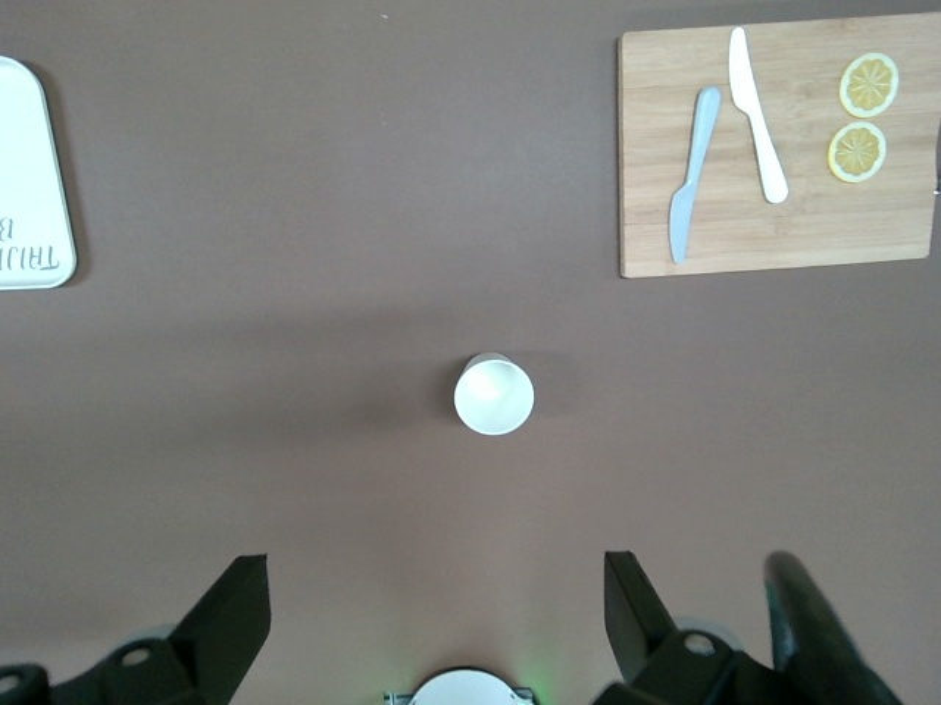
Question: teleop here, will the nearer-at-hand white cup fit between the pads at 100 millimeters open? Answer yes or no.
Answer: Yes

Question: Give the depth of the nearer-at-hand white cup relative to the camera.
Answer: 586 millimeters

